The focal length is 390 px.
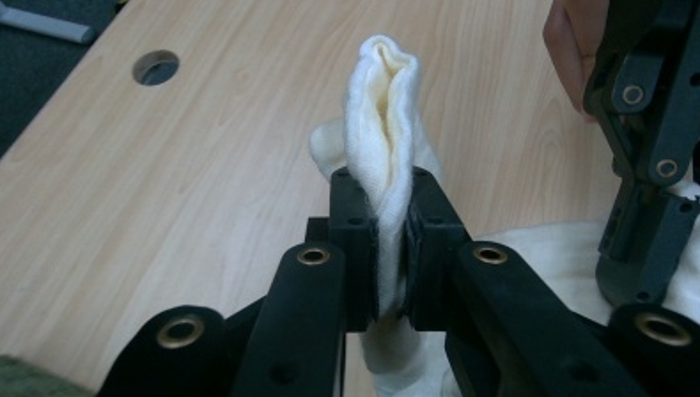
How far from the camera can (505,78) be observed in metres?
0.373

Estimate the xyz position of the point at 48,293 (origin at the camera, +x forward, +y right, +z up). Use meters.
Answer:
(0.306, -0.241, -0.076)

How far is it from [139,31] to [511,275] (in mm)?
488

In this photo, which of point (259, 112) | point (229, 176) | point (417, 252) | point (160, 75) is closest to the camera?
point (417, 252)

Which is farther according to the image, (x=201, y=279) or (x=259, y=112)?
(x=259, y=112)

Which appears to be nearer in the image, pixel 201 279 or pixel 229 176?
pixel 201 279

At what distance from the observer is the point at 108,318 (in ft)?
0.967

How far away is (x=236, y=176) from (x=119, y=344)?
0.158m

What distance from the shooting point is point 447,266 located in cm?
8.3

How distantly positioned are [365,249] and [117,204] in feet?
1.070

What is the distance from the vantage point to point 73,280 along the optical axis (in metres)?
0.309

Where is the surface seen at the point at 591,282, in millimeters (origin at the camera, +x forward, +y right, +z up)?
(287, 182, -63)

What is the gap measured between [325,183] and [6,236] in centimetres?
27.8

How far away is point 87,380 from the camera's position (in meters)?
0.277

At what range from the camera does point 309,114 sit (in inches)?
14.45

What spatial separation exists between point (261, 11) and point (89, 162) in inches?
9.41

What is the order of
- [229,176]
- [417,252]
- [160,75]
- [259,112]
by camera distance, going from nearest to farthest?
[417,252]
[229,176]
[259,112]
[160,75]

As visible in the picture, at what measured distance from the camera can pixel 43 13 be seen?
1.409m

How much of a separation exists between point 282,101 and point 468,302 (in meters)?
0.337

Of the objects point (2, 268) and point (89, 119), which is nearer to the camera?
point (2, 268)

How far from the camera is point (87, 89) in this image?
39.4 cm

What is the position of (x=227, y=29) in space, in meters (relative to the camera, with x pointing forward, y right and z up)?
(0.422, -0.134, 0.186)

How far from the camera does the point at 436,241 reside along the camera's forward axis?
0.271 feet
